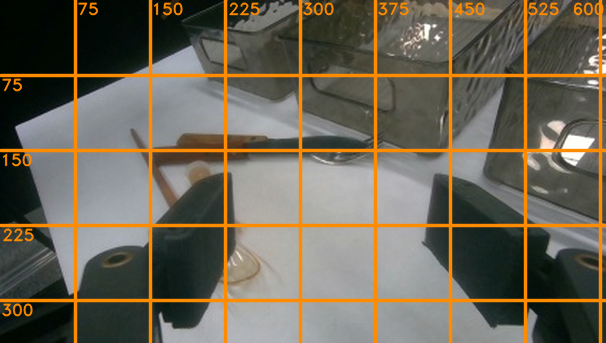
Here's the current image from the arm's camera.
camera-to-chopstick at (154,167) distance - 29.7 cm.
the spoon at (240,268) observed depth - 19.9 cm.
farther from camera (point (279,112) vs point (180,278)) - Point (279,112).
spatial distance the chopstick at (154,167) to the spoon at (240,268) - 15.6 cm.
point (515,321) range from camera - 7.1 cm.
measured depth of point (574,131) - 15.3 cm.
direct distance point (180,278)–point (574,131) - 18.8 cm.
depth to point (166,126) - 35.2 cm.
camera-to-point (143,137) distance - 34.5 cm.
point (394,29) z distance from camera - 39.0 cm.
